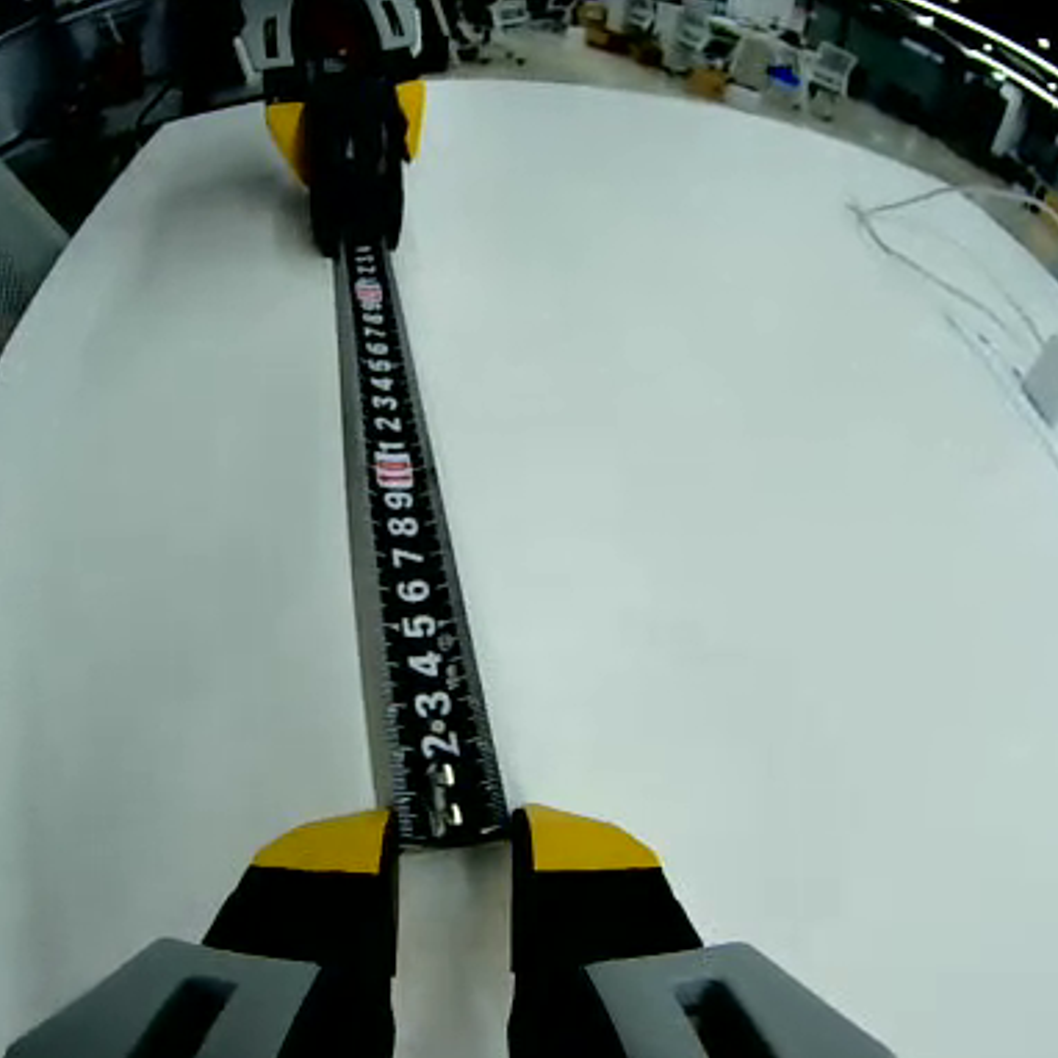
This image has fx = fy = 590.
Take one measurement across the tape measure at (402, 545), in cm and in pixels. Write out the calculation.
Physical size ≈ 2.6 cm
Edges: (357, 555), (446, 536)
Apparent size = √((446 - 357)² + (555 - 536)²) = 91 px
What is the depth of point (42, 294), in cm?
26.7
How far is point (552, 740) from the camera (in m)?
0.136
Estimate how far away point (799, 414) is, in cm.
20.1
